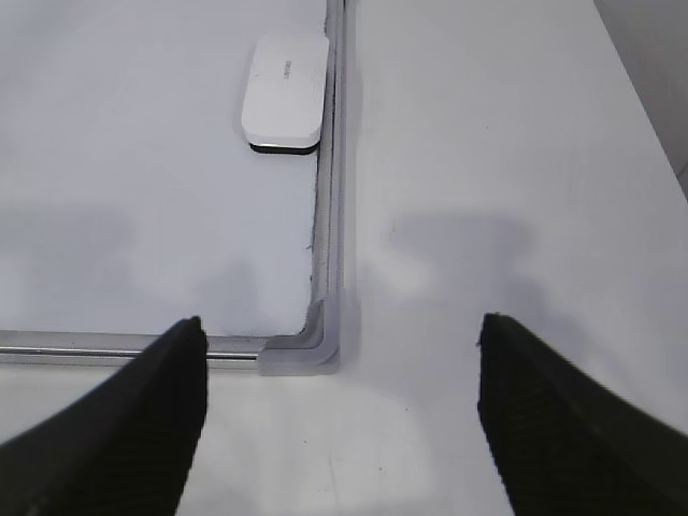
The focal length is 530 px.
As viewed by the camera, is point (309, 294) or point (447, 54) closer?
point (309, 294)

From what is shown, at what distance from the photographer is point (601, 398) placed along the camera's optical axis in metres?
0.083

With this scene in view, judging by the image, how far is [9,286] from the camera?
338 mm

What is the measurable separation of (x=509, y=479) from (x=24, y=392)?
0.294 meters

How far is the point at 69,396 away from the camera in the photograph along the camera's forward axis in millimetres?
301

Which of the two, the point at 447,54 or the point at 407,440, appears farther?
the point at 447,54

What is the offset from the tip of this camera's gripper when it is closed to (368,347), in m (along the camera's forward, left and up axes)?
(0.206, -0.015, -0.042)

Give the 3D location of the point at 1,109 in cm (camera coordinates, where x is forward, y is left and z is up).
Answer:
(43.2, 28.0, 10.5)

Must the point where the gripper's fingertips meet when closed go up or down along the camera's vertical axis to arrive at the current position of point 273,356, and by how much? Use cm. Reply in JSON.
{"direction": "down", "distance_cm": 4.3}

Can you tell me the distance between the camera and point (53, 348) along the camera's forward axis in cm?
30.8

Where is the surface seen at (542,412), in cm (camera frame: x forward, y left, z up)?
(8.7, -3.2, -2.8)

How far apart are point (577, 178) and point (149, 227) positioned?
1.072ft

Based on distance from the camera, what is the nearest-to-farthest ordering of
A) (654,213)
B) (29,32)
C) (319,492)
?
(319,492) → (654,213) → (29,32)

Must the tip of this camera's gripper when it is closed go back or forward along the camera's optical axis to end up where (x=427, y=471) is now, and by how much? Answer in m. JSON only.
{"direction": "forward", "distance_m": 0.165}

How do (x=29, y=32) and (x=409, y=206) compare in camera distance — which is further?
(x=29, y=32)

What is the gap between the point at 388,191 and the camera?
1.323 feet

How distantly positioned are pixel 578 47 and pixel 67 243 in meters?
0.488

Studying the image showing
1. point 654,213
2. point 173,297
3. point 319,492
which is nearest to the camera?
point 319,492

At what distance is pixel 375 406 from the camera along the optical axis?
305 millimetres

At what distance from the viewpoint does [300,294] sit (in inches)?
13.44

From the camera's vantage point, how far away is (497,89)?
48.2 cm

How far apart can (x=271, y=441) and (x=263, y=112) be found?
0.237 metres

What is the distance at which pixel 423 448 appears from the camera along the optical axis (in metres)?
0.293

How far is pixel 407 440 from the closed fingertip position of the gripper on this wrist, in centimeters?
19.8

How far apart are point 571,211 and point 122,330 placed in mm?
325

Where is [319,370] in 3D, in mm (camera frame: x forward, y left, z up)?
(311, 16, -78)

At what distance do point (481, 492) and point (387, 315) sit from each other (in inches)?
4.44
